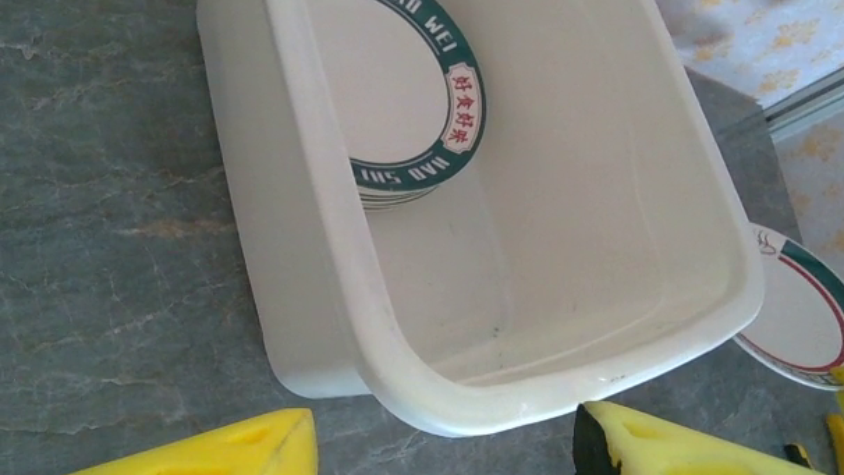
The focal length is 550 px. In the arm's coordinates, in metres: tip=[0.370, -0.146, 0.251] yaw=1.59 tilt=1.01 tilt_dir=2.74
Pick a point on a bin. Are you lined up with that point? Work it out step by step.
Bin: at (587, 259)
Where the gripper would land if it went straight down: (197, 463)
Error right in the image: about 0.199 m
Error up in the image: about 0.122 m
Image right, in the arm's axes = (cos(yaw), sin(yaw)) = (cos(1.59), sin(1.59)) = (-0.019, 1.000)
Image up, in the arm's axes = (-sin(yaw), cos(yaw)) = (-1.000, -0.019)
Move = error right * image right + error up * image up = 0.199 * (-0.019, 1.000) + 0.122 * (-1.000, -0.019) = (-0.126, 0.197) m
Target = tip + move = (0.370, -0.146) + (-0.126, 0.197) = (0.244, 0.051) m
Distance to move = sqrt((-0.126)^2 + 0.197^2) = 0.234 m
Lined up (within 0.02 m)? 0.234 >= 0.02, so no
